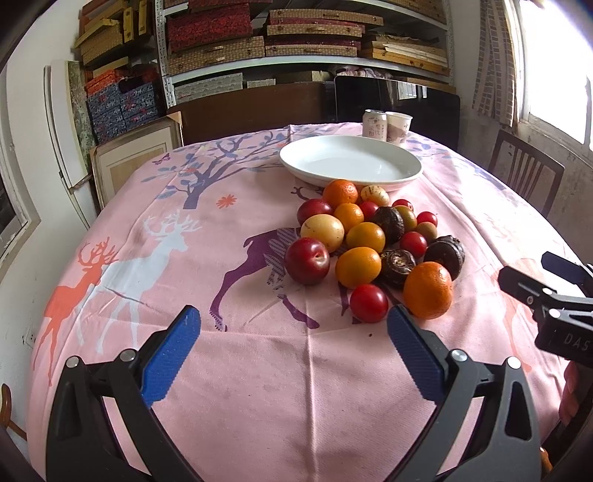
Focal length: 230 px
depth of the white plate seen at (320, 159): 42.3cm
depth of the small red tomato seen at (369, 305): 16.2cm
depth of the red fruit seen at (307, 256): 18.9cm
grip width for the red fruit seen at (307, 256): 3.9cm
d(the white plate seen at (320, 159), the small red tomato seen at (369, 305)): 33.6cm
